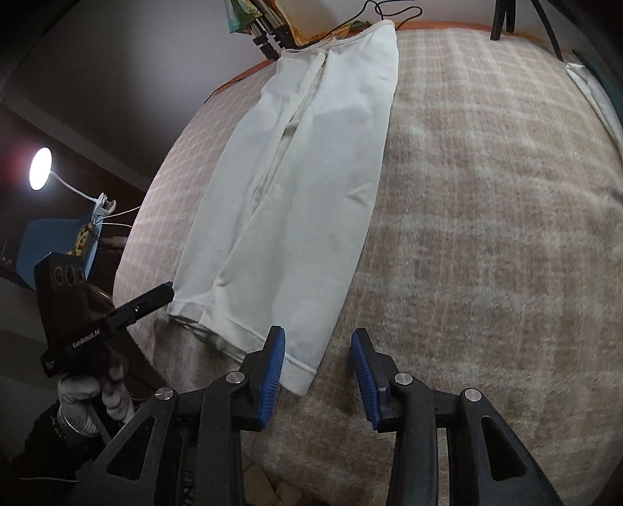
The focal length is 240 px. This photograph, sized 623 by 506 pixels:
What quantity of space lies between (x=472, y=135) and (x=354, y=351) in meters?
0.160

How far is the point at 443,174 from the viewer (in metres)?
0.122

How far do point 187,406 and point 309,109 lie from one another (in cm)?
24.8

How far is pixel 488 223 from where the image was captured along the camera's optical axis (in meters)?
0.102

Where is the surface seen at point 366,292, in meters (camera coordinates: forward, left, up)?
(0.123, -0.028, -0.012)

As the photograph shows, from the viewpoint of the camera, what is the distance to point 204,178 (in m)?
0.268

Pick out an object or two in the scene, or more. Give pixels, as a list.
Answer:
- tripod (280, 32)
- clip lamp (40, 169)

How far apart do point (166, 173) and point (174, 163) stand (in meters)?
0.028

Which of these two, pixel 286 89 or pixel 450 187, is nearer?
pixel 450 187

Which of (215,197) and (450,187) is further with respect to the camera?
(215,197)

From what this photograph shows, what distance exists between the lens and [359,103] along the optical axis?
0.563 ft

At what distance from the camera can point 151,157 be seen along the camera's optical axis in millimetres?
1025

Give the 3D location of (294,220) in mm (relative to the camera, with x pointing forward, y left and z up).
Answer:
(160, 13, 34)

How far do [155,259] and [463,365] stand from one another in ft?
1.117

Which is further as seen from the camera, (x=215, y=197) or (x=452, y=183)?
(x=215, y=197)

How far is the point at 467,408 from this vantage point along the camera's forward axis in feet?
0.185

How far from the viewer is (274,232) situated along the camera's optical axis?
16.3 cm

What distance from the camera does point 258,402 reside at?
6.9cm
